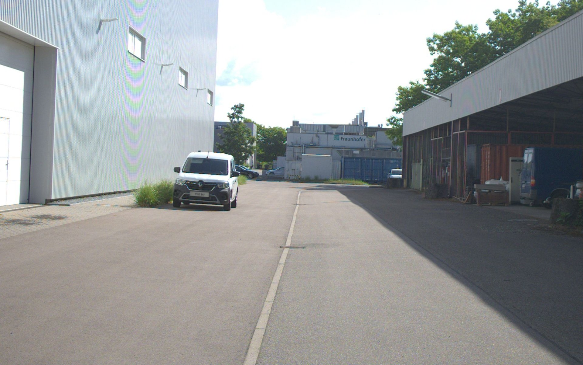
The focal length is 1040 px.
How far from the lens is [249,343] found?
29.3ft

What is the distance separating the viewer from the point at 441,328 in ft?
32.4

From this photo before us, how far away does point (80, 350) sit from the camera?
812cm

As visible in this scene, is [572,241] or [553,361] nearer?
[553,361]

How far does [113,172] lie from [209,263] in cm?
2158

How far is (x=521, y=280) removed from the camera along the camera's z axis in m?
14.1

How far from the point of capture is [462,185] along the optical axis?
51.7m

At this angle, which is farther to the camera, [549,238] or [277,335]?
[549,238]

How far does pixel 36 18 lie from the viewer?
1025 inches

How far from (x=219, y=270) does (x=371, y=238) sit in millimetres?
7616

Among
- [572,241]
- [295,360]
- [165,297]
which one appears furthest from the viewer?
[572,241]

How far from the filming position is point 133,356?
7.98m

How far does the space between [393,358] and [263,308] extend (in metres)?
2.93

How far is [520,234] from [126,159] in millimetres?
19329

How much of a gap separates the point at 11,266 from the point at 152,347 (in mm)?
5583

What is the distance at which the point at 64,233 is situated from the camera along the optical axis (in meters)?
19.6

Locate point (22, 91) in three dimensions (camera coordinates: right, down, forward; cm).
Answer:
(-705, -229, 2742)

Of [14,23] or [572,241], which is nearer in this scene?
[572,241]

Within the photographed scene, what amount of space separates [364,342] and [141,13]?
33896 millimetres

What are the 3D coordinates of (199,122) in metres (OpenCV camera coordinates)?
(-5.45, -3.39, 63.09)

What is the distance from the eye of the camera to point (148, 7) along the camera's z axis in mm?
42887

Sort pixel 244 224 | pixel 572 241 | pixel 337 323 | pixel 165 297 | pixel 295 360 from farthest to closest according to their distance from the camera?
pixel 244 224, pixel 572 241, pixel 165 297, pixel 337 323, pixel 295 360

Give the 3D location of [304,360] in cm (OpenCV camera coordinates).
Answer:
(12, 144, 831)
